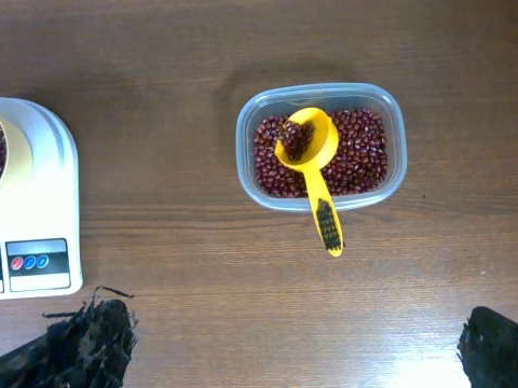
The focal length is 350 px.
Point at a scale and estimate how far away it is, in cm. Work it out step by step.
Pixel: (19, 262)
Opposite edges: (21, 99), (21, 296)
Size in pixels = 296 - 99 = 197 px
Real size ≈ 21.6 cm
Distance = focal length * real size / size in pixels = 350 * 21.6 / 197 = 38.4 cm
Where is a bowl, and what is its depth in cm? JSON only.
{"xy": [337, 96], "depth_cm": 34.6}
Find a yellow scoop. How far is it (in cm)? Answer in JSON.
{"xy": [319, 152], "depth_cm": 33.0}
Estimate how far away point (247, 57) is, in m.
0.421
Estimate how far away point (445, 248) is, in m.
0.391
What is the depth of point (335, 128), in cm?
34.2
